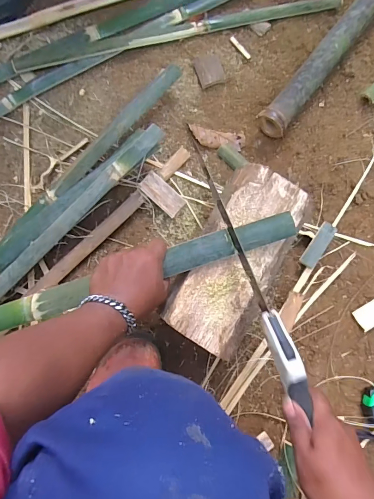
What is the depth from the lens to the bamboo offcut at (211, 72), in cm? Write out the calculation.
Edge pixels: (204, 55), (214, 85)
Actual size across the view ≈ 6.2 cm
Size in the image = √((214 − 204)² + (85 − 55)²) = 32 px
Focal length ≈ 340 px
Depth = focal length × actual size ÷ size in the image = 340 × 6.2 ÷ 32 = 65.9 cm
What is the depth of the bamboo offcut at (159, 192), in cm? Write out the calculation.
Edge pixels: (143, 178), (179, 211)
Actual size across the view ≈ 8.7 cm
Size in the image = √((179 − 143)² + (211 − 178)²) = 49 px
Depth = focal length × actual size ÷ size in the image = 340 × 8.7 ÷ 49 = 60.4 cm
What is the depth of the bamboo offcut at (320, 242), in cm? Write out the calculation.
Edge pixels: (331, 224), (304, 266)
Actual size across the view ≈ 8.6 cm
Size in the image = √((331 − 304)² + (266 − 224)²) = 50 px
Depth = focal length × actual size ÷ size in the image = 340 × 8.6 ÷ 50 = 58.5 cm
